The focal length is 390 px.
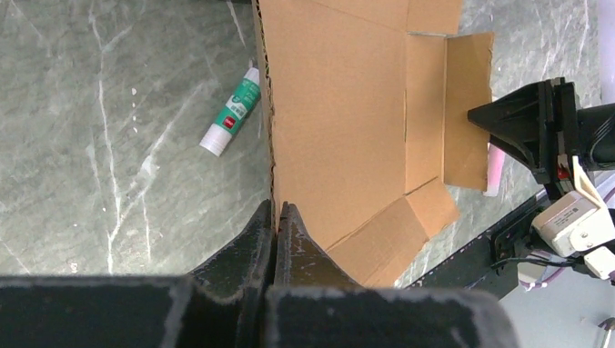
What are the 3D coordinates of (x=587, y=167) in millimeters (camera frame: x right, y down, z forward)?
(239, -6, 338)

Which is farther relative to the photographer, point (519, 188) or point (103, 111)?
point (519, 188)

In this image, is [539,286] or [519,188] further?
[539,286]

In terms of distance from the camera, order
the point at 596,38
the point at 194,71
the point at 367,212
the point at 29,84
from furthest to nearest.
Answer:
the point at 596,38 > the point at 367,212 > the point at 194,71 > the point at 29,84

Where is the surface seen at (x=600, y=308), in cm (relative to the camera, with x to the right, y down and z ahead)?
(59.0, 27.0, 80.4)

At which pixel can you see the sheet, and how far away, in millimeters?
[349, 98], 350 millimeters

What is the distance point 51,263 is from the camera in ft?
0.958

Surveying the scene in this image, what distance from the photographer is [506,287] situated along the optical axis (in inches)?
23.99

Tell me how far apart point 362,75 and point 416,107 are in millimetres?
105

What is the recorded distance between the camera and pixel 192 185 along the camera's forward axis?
0.337 meters

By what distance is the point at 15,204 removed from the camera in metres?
0.274

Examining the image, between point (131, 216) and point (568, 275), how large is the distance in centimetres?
73.5

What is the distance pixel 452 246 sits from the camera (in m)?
0.532

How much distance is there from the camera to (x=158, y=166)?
32.0 cm

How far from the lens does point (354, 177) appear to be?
362 millimetres

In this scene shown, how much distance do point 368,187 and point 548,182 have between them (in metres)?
0.153

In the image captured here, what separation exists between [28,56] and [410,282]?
45.7 centimetres

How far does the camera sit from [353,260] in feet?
1.195
